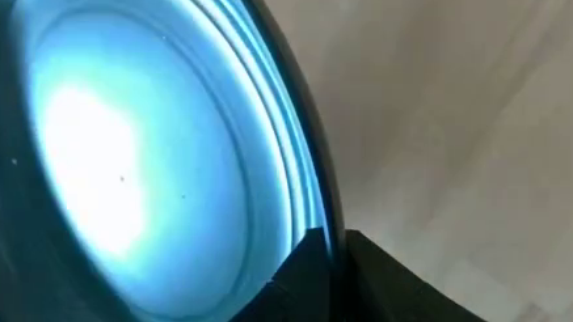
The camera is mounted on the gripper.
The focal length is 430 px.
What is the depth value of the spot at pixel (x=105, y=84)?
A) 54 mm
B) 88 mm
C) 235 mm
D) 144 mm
D
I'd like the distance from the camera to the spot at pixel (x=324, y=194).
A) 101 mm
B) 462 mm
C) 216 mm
A
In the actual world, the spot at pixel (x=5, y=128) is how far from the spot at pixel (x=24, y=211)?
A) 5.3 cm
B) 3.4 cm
B
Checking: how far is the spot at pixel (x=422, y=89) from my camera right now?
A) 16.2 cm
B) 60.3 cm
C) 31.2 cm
A
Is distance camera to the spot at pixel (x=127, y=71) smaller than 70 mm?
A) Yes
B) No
B
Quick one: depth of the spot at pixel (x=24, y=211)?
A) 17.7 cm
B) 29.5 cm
A
